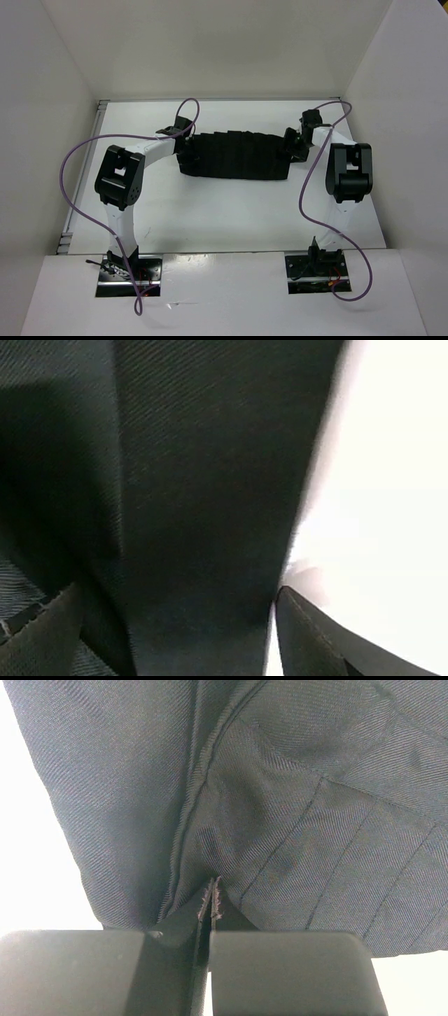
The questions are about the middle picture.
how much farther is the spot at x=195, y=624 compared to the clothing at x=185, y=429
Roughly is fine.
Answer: 30 mm
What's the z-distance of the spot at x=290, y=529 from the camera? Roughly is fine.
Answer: 134 mm
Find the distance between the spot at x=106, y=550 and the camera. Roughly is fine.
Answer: 155 mm
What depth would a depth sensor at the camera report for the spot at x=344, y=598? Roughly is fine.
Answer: 143 mm
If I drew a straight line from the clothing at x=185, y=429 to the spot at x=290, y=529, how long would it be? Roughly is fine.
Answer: 40 mm
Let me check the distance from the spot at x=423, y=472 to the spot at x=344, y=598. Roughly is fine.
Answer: 45 mm
